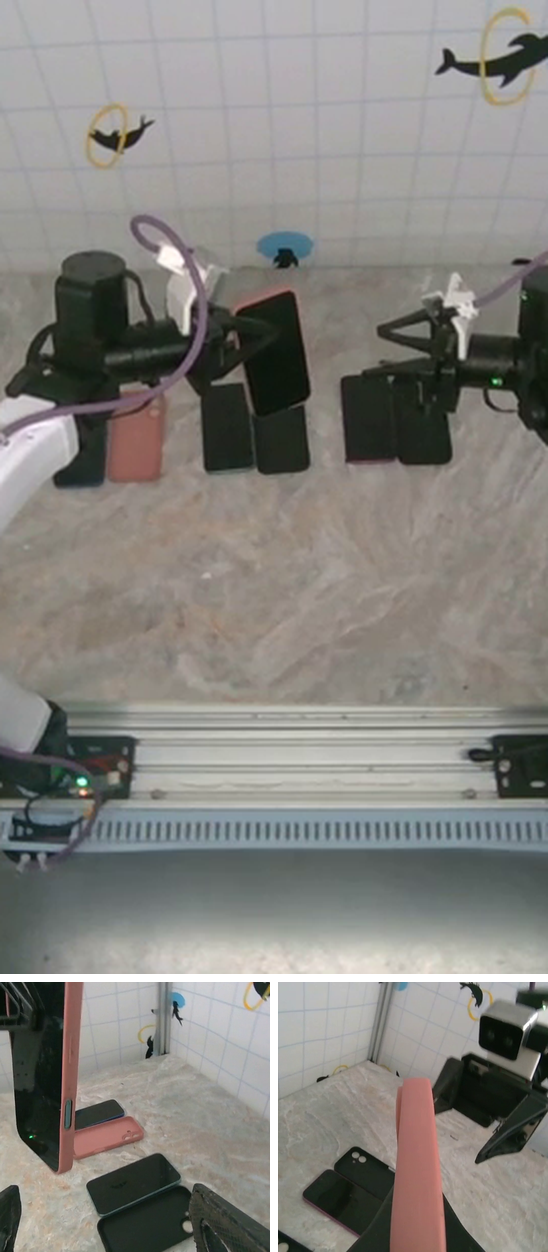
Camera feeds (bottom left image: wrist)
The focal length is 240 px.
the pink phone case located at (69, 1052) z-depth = 13.5 cm
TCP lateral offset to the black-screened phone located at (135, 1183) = 5.0 cm to the right
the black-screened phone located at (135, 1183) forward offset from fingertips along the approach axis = 23.0 cm
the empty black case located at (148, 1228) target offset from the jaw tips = 6.2 cm to the right / 22.2 cm down / 15.9 cm forward
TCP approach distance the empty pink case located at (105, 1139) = 34.4 cm
